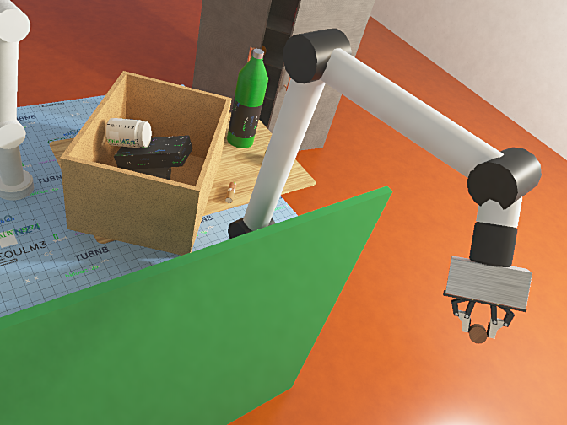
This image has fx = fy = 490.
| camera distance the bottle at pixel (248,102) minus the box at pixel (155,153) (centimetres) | 26 |
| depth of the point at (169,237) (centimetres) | 116 |
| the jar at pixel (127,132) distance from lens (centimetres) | 118 |
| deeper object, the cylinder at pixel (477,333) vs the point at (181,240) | point at (181,240) |
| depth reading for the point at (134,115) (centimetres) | 140 |
